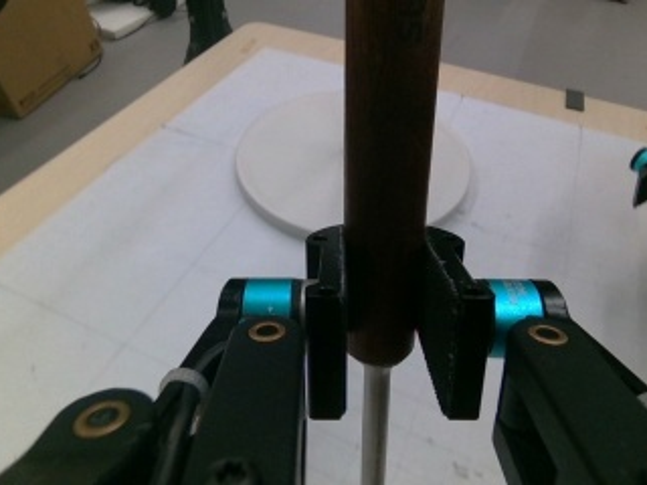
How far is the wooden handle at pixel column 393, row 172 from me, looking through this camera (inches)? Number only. 3.2
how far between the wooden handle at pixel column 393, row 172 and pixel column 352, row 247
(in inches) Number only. 0.7
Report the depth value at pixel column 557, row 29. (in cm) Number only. 202.9
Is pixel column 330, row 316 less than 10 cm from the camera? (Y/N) Y
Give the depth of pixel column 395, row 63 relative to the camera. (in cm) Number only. 7.6
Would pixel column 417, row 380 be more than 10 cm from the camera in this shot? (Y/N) Y
